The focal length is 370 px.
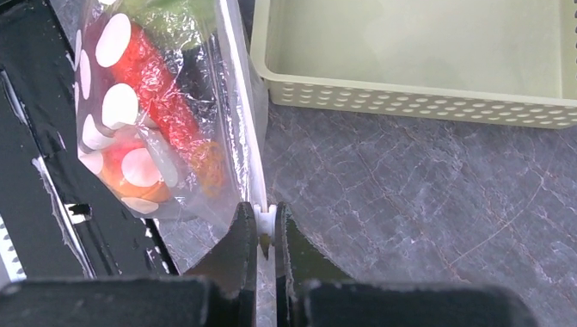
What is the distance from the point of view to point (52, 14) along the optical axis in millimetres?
356

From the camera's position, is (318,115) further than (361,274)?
Yes

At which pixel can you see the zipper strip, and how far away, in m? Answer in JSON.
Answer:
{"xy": [241, 114], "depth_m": 0.160}

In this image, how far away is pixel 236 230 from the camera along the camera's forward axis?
0.110 metres

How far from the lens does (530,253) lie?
1.080 feet

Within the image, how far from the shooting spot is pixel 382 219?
1.084ft

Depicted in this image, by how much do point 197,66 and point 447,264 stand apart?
0.270 meters

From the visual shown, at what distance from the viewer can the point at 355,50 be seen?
0.354 metres

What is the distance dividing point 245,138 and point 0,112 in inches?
12.22

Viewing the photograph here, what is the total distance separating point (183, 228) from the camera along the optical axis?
0.325 m

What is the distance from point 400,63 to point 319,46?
7.7cm

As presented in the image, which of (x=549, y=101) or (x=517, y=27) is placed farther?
(x=517, y=27)

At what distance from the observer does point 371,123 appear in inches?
13.56

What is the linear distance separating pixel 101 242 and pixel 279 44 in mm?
242

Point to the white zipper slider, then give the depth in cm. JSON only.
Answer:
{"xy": [264, 217], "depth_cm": 12.5}

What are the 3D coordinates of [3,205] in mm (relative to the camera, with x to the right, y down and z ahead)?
(-256, 37, 320)

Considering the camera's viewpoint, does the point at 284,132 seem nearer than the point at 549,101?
No

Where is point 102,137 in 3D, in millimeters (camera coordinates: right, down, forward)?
(-101, -14, 198)

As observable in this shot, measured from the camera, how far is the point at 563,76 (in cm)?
34.7
